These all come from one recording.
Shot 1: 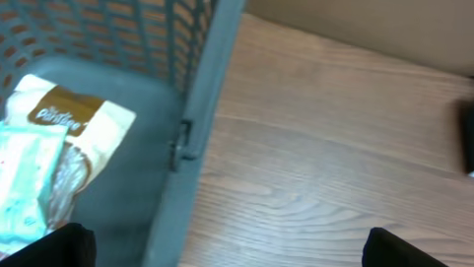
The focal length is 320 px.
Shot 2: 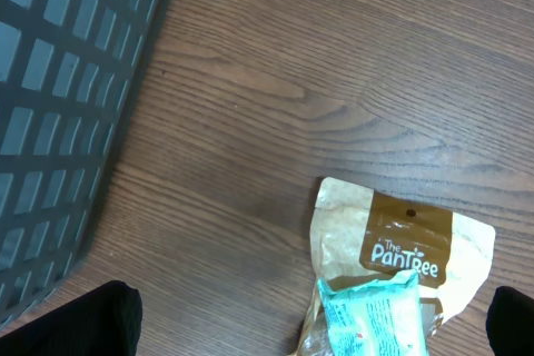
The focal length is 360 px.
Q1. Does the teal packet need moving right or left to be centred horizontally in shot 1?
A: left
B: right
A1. B: right

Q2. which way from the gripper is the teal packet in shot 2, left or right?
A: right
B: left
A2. A: right

